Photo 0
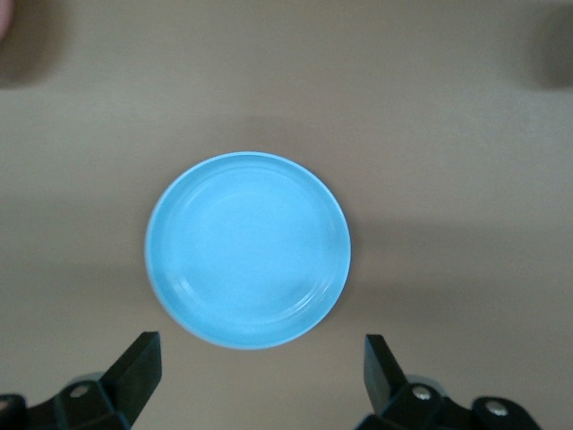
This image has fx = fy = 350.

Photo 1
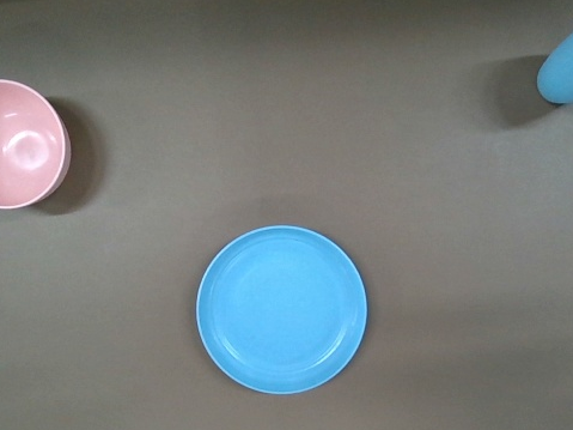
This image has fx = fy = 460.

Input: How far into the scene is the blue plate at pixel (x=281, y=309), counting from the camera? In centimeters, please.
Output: Depth: 55.7 centimeters.
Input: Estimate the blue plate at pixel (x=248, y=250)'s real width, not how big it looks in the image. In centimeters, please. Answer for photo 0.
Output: 19.9 centimeters
